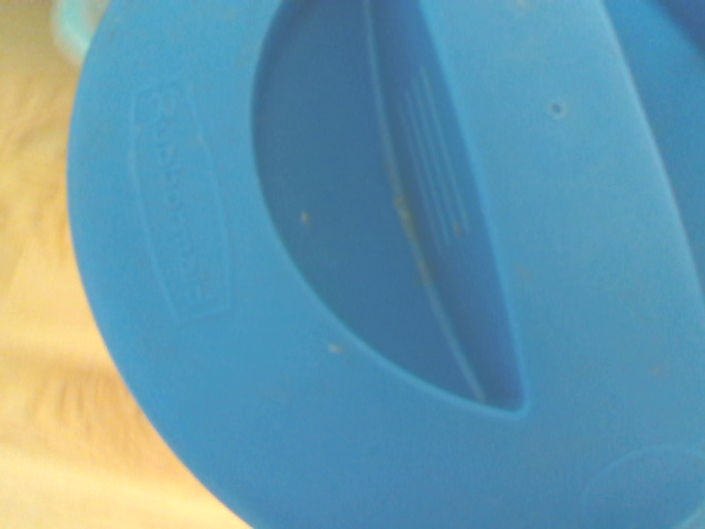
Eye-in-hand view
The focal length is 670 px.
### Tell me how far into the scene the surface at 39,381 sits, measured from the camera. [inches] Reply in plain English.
The surface at 39,381 appears at a camera distance of 14.3 inches.

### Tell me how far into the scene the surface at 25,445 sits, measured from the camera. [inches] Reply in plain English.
The surface at 25,445 appears at a camera distance of 13.9 inches.

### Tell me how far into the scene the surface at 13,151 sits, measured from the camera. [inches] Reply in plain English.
The surface at 13,151 appears at a camera distance of 15.5 inches.

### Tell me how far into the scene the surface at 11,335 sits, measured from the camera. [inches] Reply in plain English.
The surface at 11,335 appears at a camera distance of 14.5 inches.

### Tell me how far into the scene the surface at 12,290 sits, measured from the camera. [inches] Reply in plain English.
The surface at 12,290 appears at a camera distance of 14.7 inches.

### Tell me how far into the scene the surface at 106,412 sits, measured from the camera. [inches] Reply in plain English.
The surface at 106,412 appears at a camera distance of 14.3 inches.

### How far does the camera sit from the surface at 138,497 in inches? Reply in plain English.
Measured from the camera, the surface at 138,497 is 13.9 inches away.

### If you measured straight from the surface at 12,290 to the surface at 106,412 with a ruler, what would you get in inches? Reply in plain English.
The distance separating the surface at 12,290 and the surface at 106,412 is roughly 3.4 inches.

